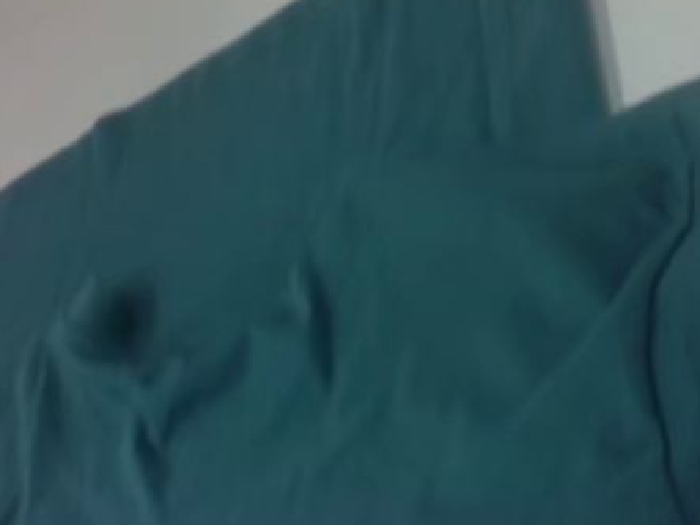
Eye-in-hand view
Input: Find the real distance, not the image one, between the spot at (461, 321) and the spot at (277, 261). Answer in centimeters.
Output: Somewhere around 11.2 cm.
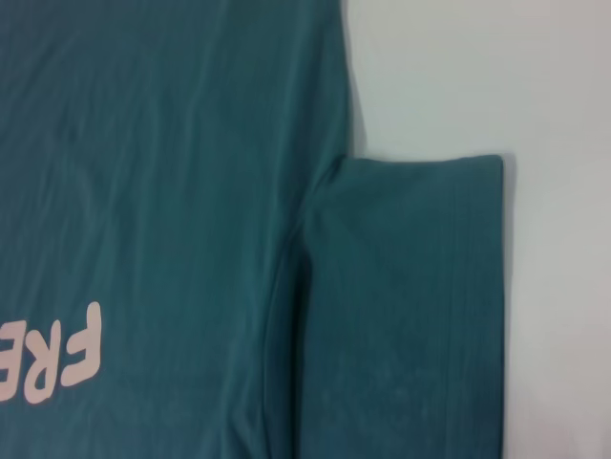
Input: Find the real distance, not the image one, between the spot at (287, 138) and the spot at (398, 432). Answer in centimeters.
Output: Somewhere around 16.1 cm.
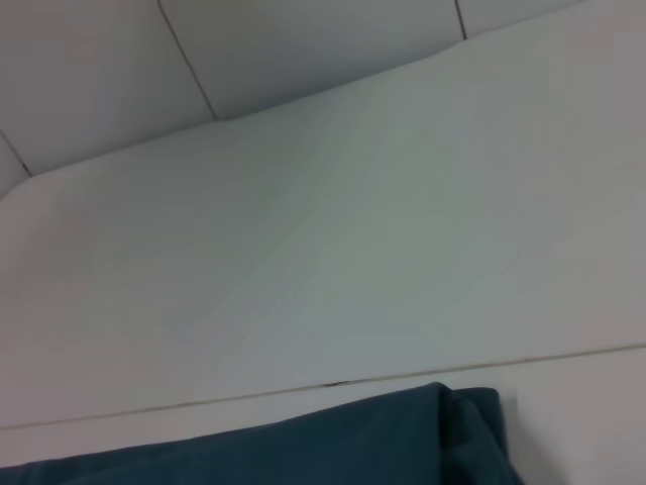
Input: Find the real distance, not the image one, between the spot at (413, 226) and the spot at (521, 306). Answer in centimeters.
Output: Somewhere around 14.1 cm.
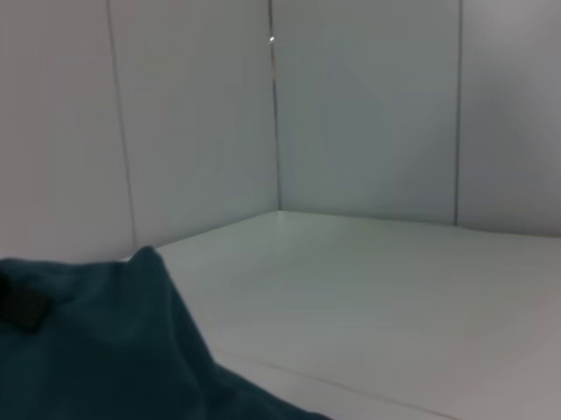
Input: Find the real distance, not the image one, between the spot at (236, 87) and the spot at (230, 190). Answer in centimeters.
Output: Somewhere around 20.4 cm.
